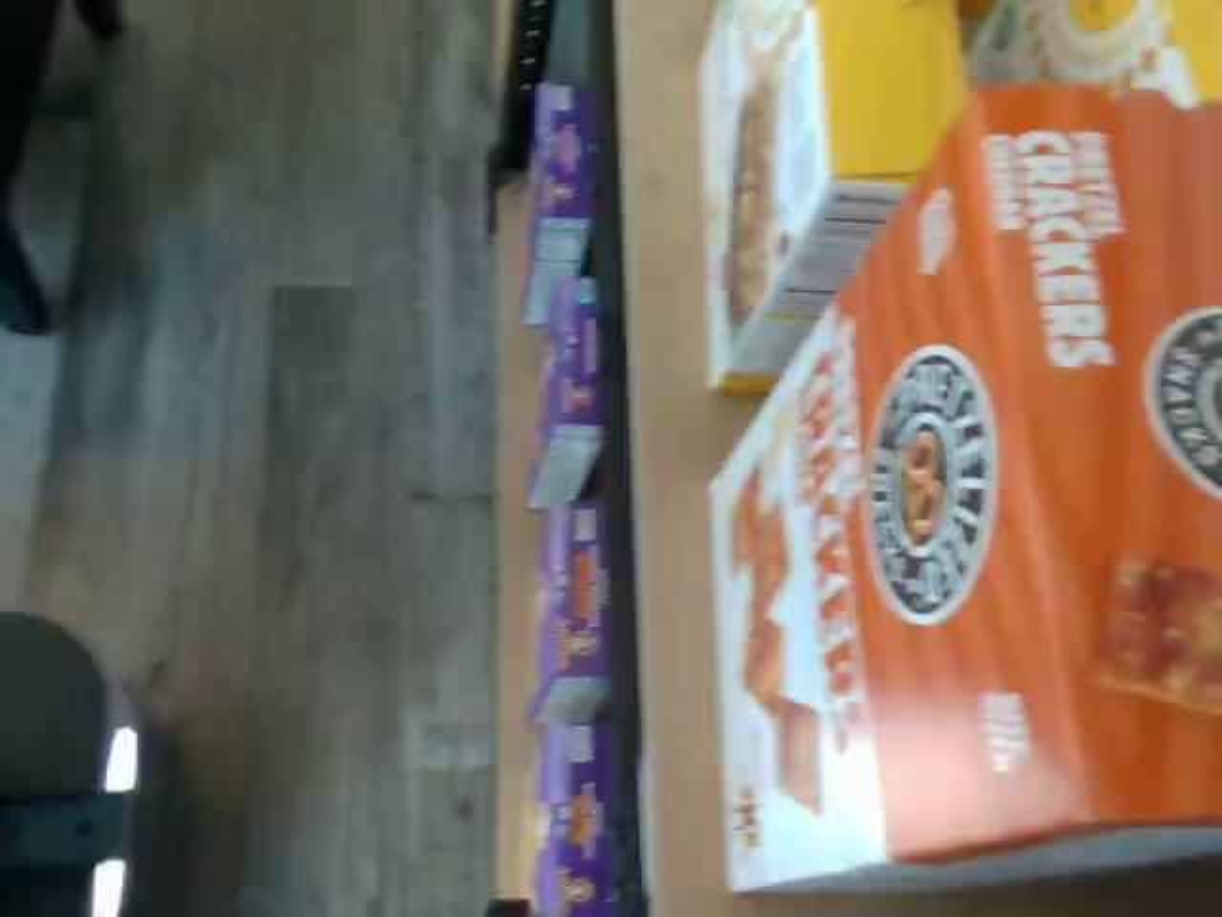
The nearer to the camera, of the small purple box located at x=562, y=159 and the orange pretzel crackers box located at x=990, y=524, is the orange pretzel crackers box.
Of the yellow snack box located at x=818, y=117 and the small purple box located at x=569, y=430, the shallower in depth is the yellow snack box.
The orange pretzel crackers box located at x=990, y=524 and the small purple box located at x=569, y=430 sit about 29 inches from each other.
